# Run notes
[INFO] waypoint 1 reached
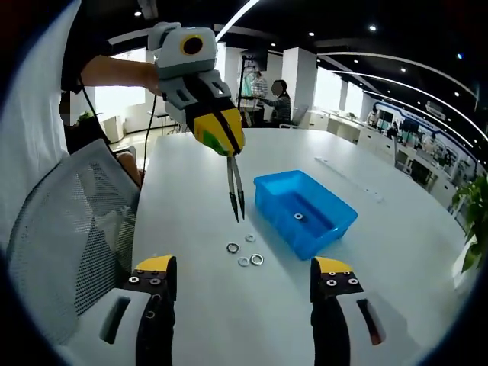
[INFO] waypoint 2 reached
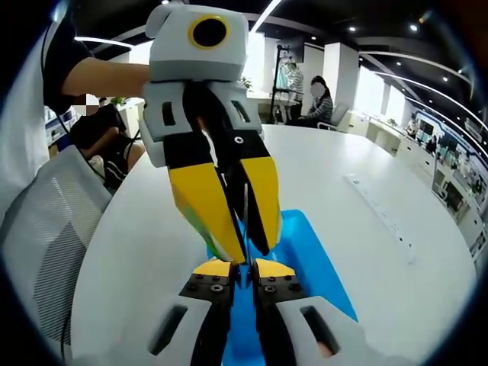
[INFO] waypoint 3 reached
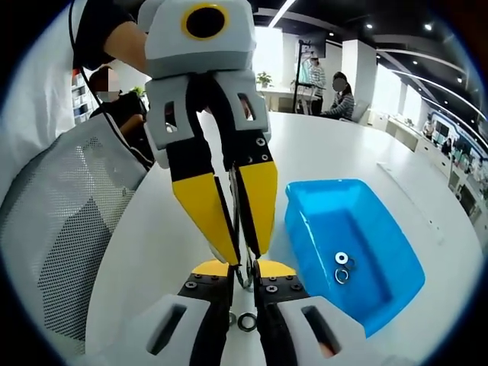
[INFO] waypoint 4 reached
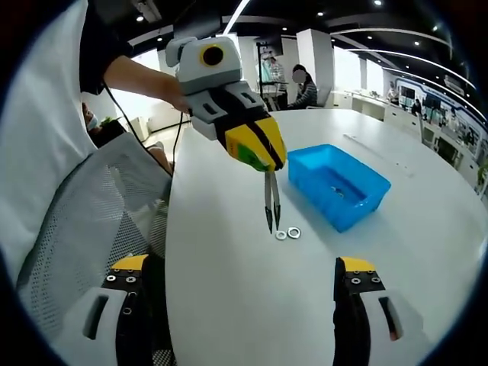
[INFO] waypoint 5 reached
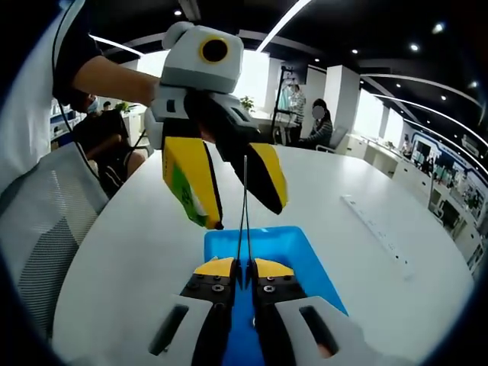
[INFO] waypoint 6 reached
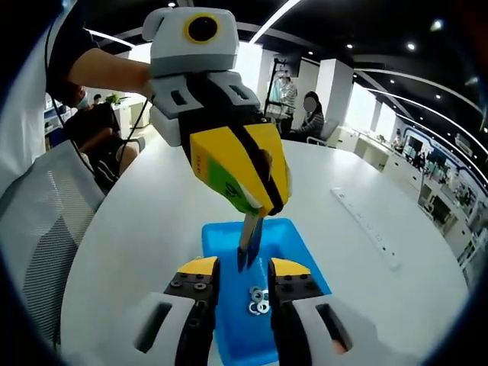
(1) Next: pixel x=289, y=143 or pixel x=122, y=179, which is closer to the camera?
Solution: pixel x=122, y=179
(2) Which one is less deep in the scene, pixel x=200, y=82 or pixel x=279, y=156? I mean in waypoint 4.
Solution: pixel x=279, y=156
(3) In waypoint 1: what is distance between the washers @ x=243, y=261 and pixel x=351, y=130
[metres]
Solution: approximately 3.34 m
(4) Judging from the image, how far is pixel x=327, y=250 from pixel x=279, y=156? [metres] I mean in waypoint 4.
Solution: approximately 0.14 m
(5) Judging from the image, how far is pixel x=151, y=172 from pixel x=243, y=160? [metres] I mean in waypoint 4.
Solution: approximately 0.27 m
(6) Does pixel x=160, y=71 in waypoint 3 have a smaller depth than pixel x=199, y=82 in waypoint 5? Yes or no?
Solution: yes
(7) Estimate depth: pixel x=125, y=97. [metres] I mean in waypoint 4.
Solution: approximately 2.87 m
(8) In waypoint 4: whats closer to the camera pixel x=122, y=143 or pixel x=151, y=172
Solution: pixel x=122, y=143
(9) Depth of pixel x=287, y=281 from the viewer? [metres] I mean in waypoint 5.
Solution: approximately 0.08 m
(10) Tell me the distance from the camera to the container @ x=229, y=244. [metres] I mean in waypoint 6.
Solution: approximately 0.21 m
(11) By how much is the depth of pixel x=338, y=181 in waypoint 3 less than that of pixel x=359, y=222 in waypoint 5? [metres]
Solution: 0.12 m
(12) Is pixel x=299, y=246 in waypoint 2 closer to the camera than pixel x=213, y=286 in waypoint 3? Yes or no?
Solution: no
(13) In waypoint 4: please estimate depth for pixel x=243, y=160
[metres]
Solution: approximately 0.13 m
